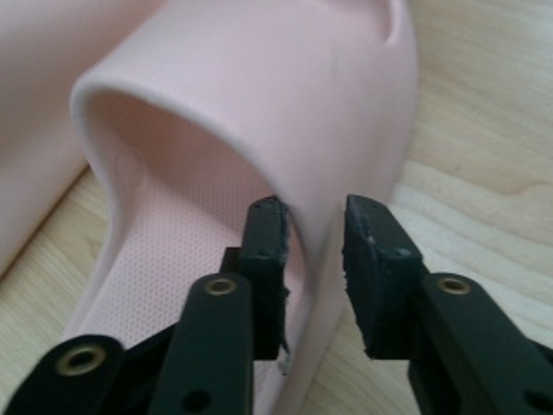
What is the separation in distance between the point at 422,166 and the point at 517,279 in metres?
0.06

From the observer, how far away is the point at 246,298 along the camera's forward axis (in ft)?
0.22

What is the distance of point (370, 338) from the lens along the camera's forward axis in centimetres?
7.9

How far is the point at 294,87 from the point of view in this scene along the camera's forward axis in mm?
110

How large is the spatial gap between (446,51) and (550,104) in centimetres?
5.0

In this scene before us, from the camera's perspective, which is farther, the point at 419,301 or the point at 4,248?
the point at 4,248

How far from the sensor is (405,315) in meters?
0.08

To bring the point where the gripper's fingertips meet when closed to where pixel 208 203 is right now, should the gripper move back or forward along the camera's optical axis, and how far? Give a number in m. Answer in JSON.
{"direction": "forward", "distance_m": 0.055}

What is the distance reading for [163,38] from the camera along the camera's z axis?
10.9 cm

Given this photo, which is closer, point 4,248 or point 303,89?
point 303,89

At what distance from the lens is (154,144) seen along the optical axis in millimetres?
152

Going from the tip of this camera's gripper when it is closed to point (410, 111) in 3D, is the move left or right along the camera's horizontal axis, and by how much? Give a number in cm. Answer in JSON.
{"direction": "right", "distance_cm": 4.6}

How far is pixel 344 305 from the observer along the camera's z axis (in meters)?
0.15

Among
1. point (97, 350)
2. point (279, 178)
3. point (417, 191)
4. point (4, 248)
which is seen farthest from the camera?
point (4, 248)

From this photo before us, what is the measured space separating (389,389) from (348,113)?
10.1 centimetres

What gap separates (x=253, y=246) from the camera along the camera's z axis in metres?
0.08

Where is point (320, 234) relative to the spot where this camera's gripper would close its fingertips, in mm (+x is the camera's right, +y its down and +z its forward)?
(0, -2, -15)

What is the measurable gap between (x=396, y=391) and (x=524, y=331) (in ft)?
0.17

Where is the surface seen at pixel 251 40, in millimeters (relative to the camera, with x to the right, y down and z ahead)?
(-7, -49, 111)

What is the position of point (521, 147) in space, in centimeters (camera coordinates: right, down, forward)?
(10.2, -2.5, 15.4)

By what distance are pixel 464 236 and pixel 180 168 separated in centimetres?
12.1

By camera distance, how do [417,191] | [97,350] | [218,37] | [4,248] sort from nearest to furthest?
1. [97,350]
2. [218,37]
3. [417,191]
4. [4,248]

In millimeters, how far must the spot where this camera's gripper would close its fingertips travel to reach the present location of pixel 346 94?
48

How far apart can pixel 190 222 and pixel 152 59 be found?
7.9 cm

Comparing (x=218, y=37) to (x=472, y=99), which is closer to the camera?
(x=218, y=37)

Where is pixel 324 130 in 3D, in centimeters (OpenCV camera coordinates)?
(1.4, -2.3, 11.3)

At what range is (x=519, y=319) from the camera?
0.14 meters
